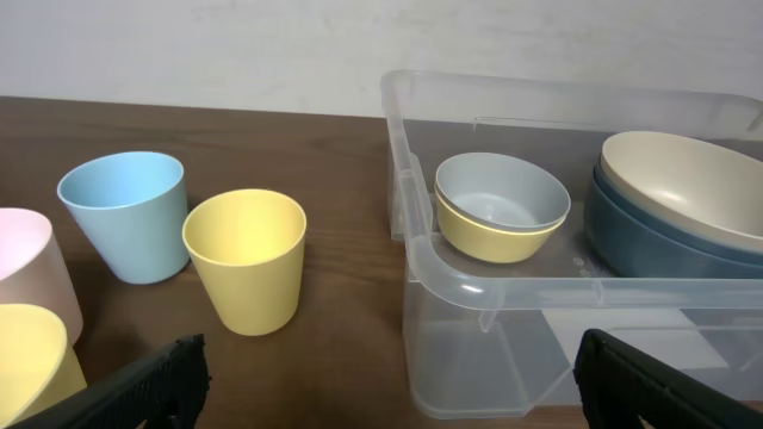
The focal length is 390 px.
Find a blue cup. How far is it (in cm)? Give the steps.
Position in the image: (123, 191)
Edges: (117, 154), (131, 282)
Size in the image = sqrt((131 - 117)^2 + (282 - 154)^2) = 129 px
Physical size: about 10.2 cm
Distance from the camera = focal length * physical size / size in the image = 390 * 10.2 / 129 = 30.8 cm
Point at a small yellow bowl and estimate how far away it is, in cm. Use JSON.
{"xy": [496, 246], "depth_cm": 32.7}
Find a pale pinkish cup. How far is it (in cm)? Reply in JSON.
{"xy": [36, 281], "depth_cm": 21.2}
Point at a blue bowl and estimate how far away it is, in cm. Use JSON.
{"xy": [641, 254], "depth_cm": 30.8}
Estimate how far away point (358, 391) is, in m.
0.253
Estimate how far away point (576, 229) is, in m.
0.404
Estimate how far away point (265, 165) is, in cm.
47.6
